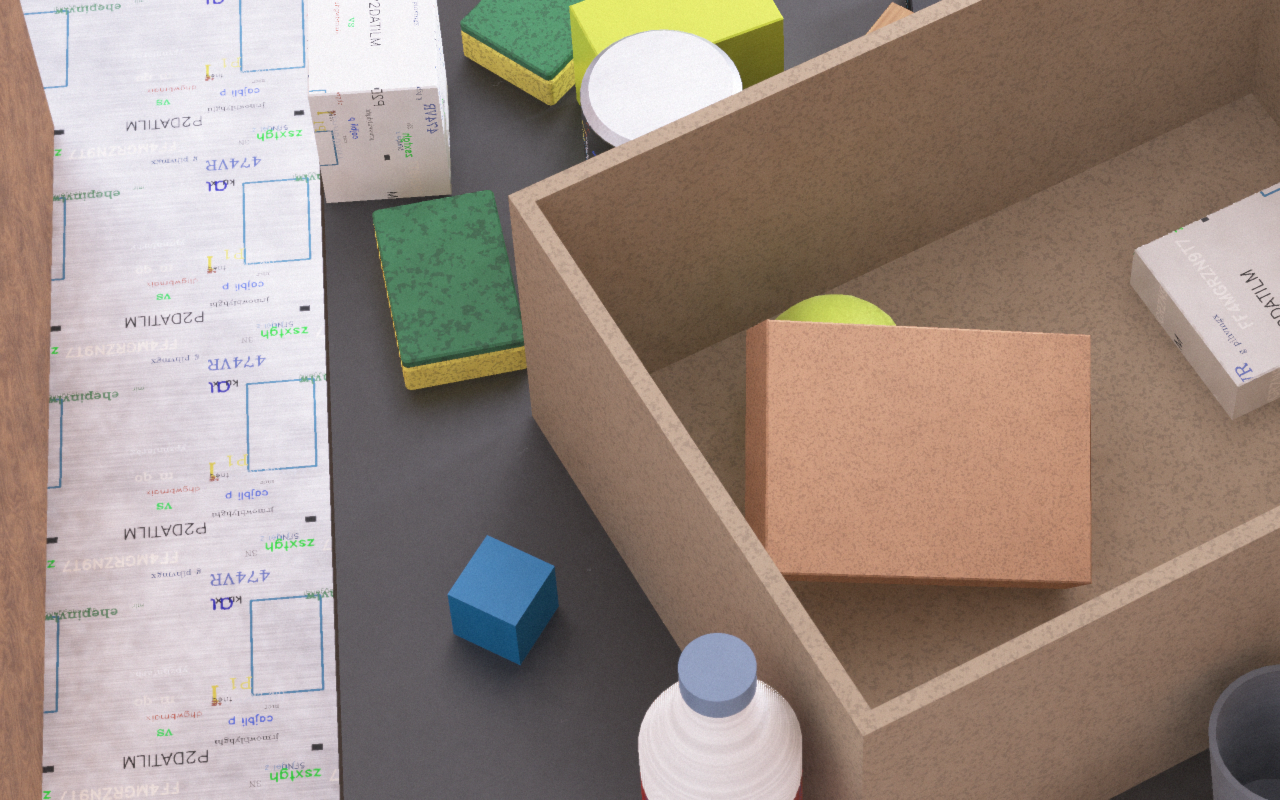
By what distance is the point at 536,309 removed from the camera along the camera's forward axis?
1.61 m

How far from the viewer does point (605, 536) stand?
5.494 ft

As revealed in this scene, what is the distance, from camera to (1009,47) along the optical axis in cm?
166.1

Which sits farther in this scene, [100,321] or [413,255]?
[100,321]

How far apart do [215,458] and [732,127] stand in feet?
3.23

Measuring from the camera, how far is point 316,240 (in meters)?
2.62

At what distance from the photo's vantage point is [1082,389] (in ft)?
5.33

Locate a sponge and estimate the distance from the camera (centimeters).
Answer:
(450, 289), 172.3 centimeters

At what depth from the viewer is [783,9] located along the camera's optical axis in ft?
6.04

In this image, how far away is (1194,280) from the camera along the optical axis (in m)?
1.70

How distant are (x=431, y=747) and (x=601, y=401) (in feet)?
0.57

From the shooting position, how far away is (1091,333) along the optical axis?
1.72 m

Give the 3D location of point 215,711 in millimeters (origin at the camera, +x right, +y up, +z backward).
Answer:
(-277, -203, -2406)

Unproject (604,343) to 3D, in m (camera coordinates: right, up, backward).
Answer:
(-0.015, 0.023, -1.528)

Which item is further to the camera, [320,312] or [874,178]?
[320,312]

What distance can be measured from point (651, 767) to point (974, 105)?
0.40 metres

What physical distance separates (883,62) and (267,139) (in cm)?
111.4

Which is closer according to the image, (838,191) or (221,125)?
(838,191)
